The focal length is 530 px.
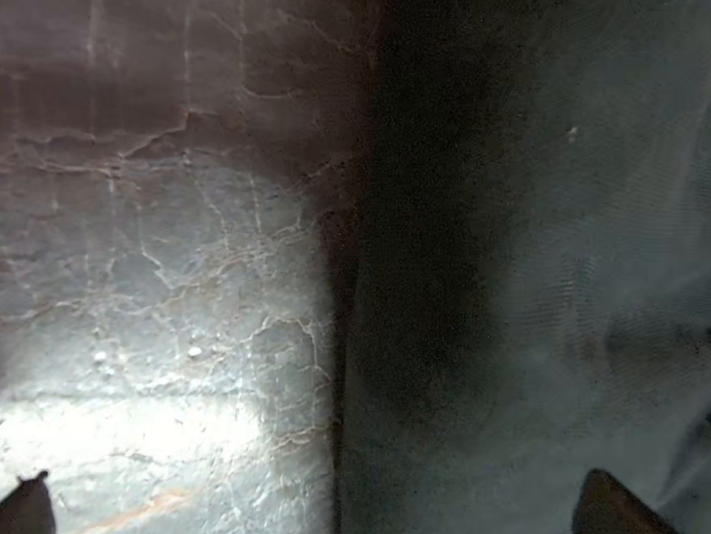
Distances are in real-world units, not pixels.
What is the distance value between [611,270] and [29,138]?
13.9cm

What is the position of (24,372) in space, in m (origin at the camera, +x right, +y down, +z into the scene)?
(-0.074, 0.022, 0.117)

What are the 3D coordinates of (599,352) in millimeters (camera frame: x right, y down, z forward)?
(64, 20, 151)

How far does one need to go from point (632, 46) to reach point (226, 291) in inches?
4.32

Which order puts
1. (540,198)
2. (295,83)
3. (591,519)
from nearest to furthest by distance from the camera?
(591,519) < (540,198) < (295,83)

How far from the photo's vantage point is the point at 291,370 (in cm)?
16.4

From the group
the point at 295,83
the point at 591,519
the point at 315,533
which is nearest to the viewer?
the point at 591,519

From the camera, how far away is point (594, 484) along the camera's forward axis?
0.098m

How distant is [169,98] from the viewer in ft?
0.397

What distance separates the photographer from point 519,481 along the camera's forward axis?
0.514 feet

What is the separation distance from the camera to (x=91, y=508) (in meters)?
0.135

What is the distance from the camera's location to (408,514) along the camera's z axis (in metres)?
0.154

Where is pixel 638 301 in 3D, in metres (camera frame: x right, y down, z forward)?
(0.077, 0.008, 0.154)

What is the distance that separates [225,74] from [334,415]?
0.350 ft

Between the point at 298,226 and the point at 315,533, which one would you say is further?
the point at 315,533

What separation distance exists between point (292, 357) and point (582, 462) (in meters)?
0.088

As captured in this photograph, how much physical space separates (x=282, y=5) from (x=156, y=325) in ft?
0.276

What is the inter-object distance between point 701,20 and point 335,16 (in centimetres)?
8.6

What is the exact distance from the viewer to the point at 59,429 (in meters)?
0.125

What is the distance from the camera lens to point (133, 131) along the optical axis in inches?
4.64

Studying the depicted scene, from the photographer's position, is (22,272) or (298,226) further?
(298,226)

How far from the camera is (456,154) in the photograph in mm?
120
